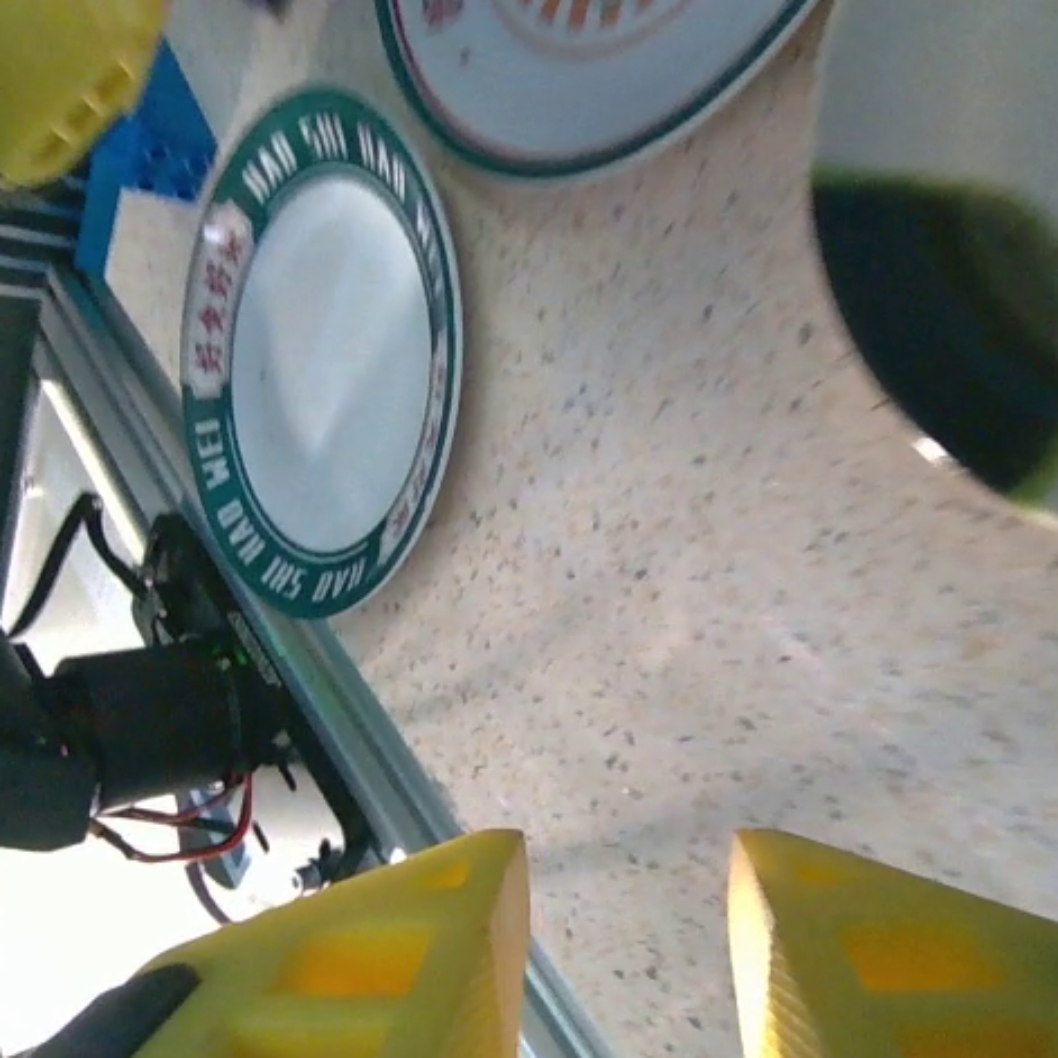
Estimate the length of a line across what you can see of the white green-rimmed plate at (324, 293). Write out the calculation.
Physical span: about 17.6 cm
Edge pixels: (322, 88), (322, 616)
Span in the image = 616 - 88 = 528 px
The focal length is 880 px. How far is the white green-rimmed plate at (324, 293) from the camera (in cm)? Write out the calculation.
Distance from the camera = focal length * physical span / span in the image = 880 * 17.6 / 528 = 29.3 cm
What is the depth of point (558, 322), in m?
0.25
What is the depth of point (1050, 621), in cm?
16.6
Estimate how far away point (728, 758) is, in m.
0.22
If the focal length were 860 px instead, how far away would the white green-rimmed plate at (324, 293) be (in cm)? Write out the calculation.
Distance from the camera = focal length * physical span / span in the image = 860 * 17.6 / 528 = 28.7 cm
